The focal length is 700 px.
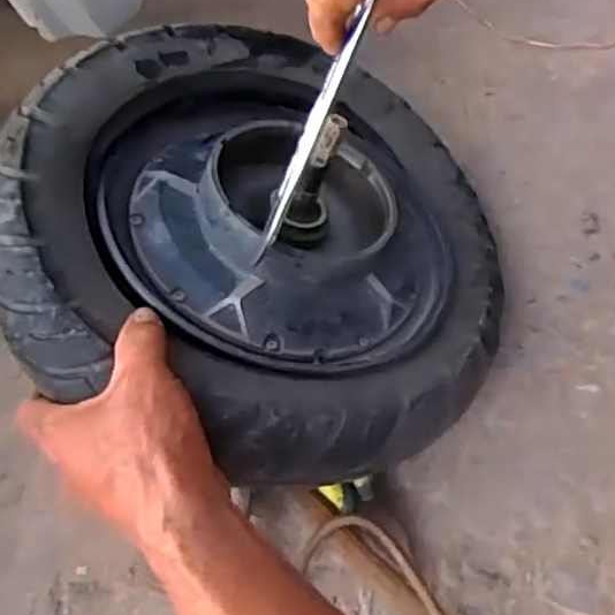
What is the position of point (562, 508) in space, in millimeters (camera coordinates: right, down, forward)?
(202, 158, 546)

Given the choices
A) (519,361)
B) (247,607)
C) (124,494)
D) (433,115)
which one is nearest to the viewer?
(247,607)

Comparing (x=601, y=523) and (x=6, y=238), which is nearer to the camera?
(x=6, y=238)

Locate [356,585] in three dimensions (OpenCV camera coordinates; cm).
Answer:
(4.0, 20.5, 54.9)

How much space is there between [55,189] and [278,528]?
11.90 inches

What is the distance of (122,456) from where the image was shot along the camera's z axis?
1.243ft

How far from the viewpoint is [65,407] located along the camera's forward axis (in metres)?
0.421

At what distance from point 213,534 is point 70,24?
41.4 cm

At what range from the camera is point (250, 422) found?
42.8 cm

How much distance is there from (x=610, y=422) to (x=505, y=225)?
0.688 feet

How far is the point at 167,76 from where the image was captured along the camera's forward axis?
1.765 feet

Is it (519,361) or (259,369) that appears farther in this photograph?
(519,361)

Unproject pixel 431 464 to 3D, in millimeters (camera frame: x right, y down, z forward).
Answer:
(103, 126, 577)

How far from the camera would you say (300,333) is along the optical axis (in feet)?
1.571

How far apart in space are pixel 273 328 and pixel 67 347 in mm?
121

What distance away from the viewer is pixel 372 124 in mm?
628

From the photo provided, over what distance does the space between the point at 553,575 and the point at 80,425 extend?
0.355 meters

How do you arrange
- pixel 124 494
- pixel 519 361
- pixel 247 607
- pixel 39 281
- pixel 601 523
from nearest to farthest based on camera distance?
pixel 247 607 < pixel 124 494 < pixel 39 281 < pixel 601 523 < pixel 519 361

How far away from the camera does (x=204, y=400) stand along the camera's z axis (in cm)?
42.6

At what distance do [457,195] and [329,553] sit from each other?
316mm

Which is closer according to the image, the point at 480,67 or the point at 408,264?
the point at 408,264

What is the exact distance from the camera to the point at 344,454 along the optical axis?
445 millimetres

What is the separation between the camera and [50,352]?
429mm
